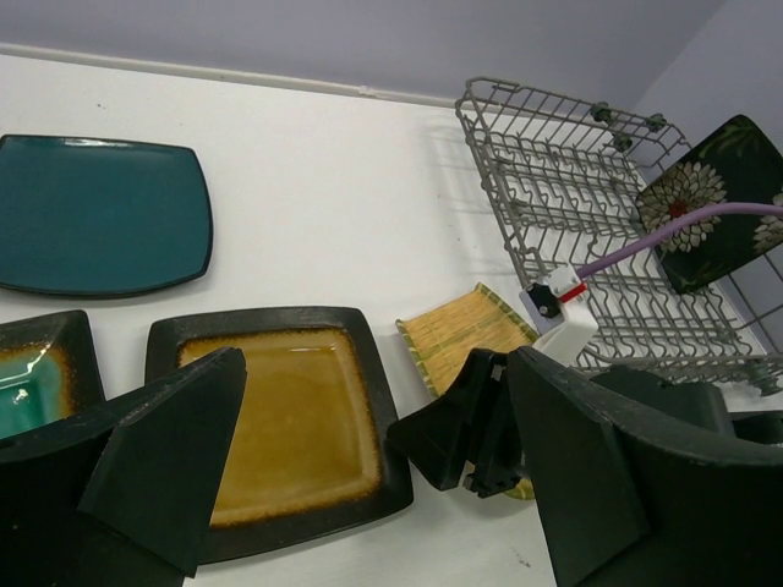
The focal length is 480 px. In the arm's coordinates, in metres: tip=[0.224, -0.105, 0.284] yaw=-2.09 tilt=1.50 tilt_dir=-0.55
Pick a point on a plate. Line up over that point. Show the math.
Plate: pixel (311, 471)
Going straight down, the gripper lands at: (273, 515)
Offset right in the image ~ 0.025 m
Offset up in the image ~ 0.036 m
Image right, in the arm's axes = (cos(yaw), sin(yaw)) = (cos(-2.09), sin(-2.09)) = (-0.496, -0.868)
Image up, in the arm's axes = (-sin(yaw), cos(yaw)) = (0.868, -0.496)
Move = offset right * image right + offset up * image up = 0.025 * (-0.496, -0.868) + 0.036 * (0.868, -0.496) = (0.019, -0.040) m
Target = tip + move = (0.224, -0.105) + (0.019, -0.040) = (0.243, -0.145) m
Distance to move = sqrt(0.019**2 + (-0.040)**2) = 0.044 m
Lined up already (within 0.02 m)? 0.044 >= 0.02, so no
